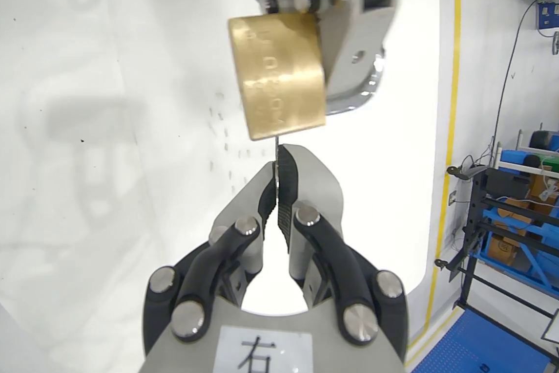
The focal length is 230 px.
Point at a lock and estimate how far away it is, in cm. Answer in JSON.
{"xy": [276, 53], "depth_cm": 8.5}
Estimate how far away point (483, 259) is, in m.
2.120
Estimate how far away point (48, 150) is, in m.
0.173
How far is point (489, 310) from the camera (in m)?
2.265
